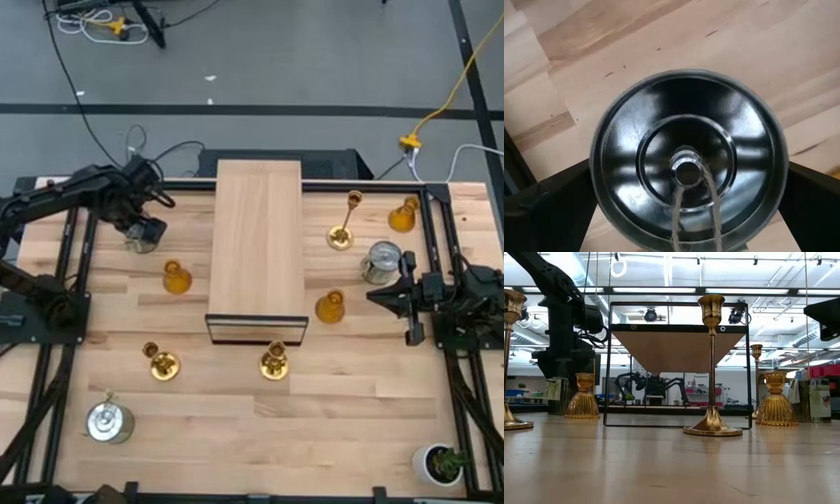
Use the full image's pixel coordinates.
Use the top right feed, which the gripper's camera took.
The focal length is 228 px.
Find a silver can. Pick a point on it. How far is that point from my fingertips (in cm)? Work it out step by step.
Where the fingertips would meet: at (686, 168), depth ~ 11.0 cm
Silver can: at (650, 126), depth ~ 9.1 cm
Ahead = object depth - fingertip depth = 9.1 - 11.0 = -1.9 cm
Right of the fingertips ~ -1.6 cm
Down from the fingertips ~ -2.0 cm
Total distance = sqrt(ahead**2 + right**2 + down**2) = sqrt((-1.9)**2 + (-1.6)**2 + (-2.0)**2) = 3.2 cm
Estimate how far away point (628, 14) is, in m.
0.160
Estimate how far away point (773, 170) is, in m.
0.089
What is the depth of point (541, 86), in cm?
17.2
